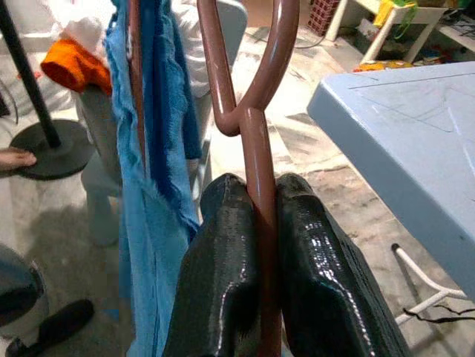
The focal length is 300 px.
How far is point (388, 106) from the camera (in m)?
0.34
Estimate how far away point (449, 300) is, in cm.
100.7
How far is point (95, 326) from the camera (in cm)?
79.8
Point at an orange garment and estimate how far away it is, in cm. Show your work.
Location: (68, 63)
Opposite edges: (67, 87), (92, 56)
Span in pixels = √((92 - 67)² + (87 - 56)²) = 40 px
Physical span ≈ 6.0 cm
Depth = focal length × physical span / span in pixels = 300 × 6.0 / 40 = 45.0 cm
